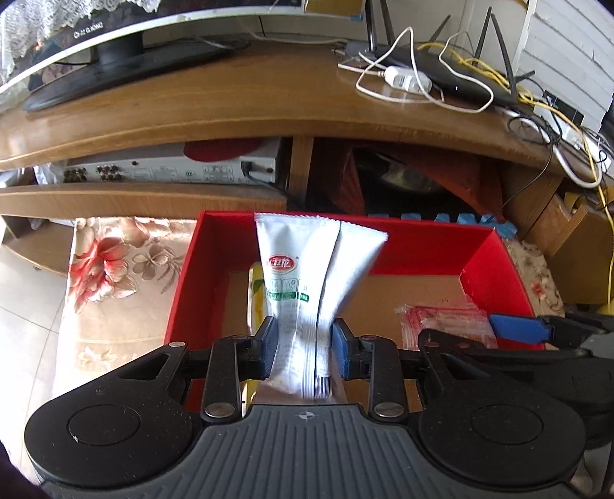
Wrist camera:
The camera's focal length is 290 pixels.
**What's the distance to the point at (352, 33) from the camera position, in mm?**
I'd estimate 481 mm.

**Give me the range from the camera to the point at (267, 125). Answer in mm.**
220 mm.

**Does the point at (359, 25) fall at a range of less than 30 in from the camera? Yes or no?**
Yes.

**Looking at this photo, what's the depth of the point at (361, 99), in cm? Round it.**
Depth: 26 cm.

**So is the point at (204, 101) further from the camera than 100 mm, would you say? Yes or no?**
Yes.

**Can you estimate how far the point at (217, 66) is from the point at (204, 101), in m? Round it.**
About 0.15 m, straight-line.

